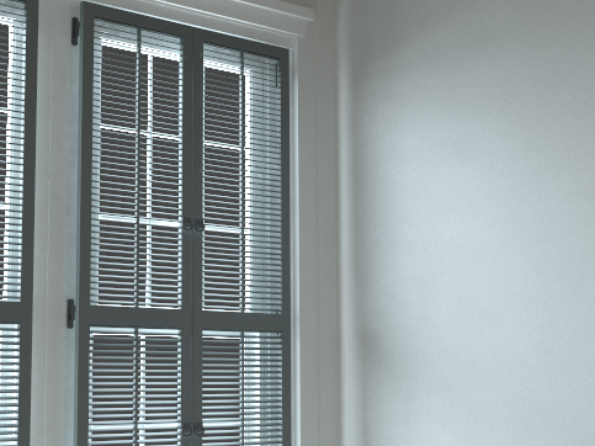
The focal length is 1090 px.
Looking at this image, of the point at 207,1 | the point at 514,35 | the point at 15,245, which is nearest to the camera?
the point at 15,245

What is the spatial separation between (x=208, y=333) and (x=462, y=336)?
848mm

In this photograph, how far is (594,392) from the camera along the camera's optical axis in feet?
10.6

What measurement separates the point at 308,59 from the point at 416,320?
1062mm

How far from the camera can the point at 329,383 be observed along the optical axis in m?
3.98

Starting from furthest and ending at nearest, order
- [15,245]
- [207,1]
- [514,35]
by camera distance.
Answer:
[207,1] → [514,35] → [15,245]

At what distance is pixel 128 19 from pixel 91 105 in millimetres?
335

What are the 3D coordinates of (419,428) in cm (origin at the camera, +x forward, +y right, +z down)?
(369, 41, 69)

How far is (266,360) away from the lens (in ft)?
12.4

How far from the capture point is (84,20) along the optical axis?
3421mm

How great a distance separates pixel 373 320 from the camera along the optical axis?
3.89 m

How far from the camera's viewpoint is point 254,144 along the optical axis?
3.93 meters

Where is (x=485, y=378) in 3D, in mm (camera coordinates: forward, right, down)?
(3507, 590, 493)

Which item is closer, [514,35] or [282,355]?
[514,35]

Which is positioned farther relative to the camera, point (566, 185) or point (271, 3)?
point (271, 3)

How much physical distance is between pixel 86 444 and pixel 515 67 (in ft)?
5.83

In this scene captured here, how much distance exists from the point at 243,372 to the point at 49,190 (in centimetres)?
92

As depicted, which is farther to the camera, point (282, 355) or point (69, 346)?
point (282, 355)

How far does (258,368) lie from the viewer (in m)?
3.83

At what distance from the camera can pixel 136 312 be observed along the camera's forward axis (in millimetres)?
3431

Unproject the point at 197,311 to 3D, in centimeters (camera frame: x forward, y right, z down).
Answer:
(359, -33, 29)

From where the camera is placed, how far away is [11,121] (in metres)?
3.29

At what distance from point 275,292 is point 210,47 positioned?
89cm
